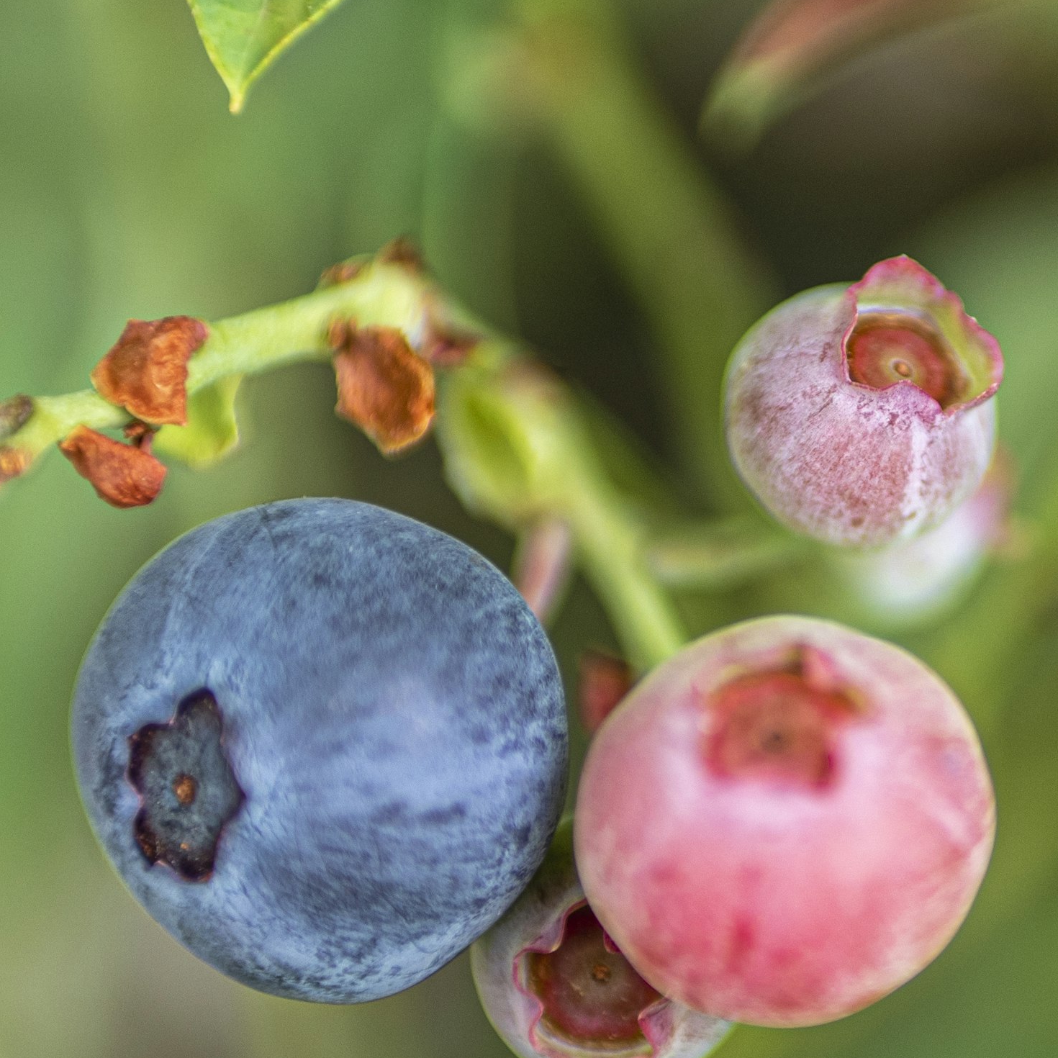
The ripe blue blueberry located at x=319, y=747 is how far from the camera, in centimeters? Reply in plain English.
Relative to the camera, the ripe blue blueberry located at x=319, y=747 sits at a depth of 8.2 centimeters.
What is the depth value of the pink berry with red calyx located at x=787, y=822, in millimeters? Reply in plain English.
The pink berry with red calyx located at x=787, y=822 lies at roughly 79 millimeters from the camera.
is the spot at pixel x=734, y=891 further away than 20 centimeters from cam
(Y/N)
N
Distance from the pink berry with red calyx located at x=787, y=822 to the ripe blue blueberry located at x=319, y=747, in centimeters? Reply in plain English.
From the ripe blue blueberry located at x=319, y=747 to the pink berry with red calyx located at x=787, y=822 it is 1.4 centimeters.
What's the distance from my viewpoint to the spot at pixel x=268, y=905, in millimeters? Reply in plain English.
The spot at pixel x=268, y=905 has a depth from the camera of 83 millimeters.
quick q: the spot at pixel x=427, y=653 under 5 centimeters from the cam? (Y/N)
N
